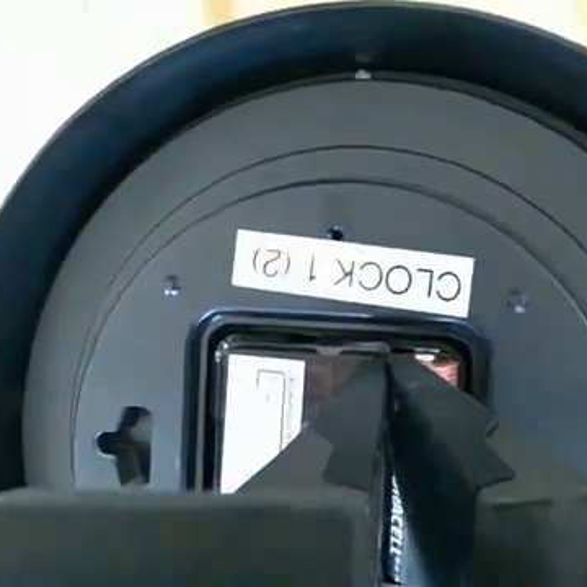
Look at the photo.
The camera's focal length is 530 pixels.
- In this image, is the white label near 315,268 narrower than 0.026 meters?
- Yes.
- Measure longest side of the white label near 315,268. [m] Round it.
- Measured along its longest side, the white label near 315,268 is about 0.05 meters.
